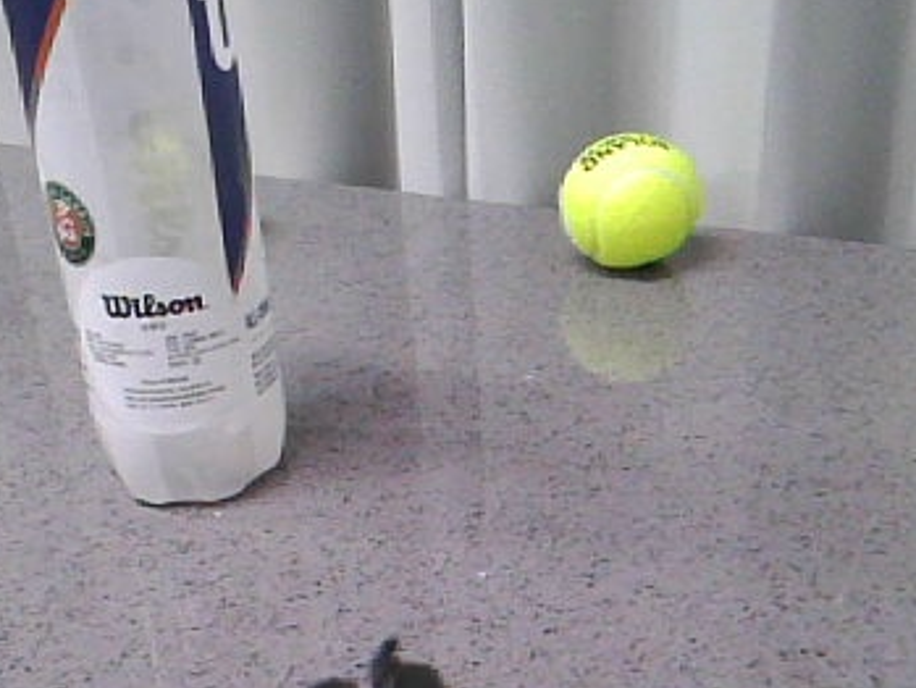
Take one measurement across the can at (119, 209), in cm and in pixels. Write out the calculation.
True size ≈ 6.8 cm
Edge pixels: (49, 224), (249, 182)
Size in pixels = √((249 - 49)² + (224 - 182)²) = 204 px
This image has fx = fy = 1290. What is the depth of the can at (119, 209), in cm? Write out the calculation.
Distance from the camera = focal length · true size / size in pixels = 1290 · 6.8 / 204 = 43.0 cm
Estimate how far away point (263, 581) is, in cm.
44.5
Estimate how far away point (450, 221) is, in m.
0.735
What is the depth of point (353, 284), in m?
0.666
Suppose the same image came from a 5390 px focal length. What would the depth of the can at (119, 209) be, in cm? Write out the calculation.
Distance from the camera = focal length · true size / size in pixels = 5390 · 6.8 / 204 = 179.7 cm
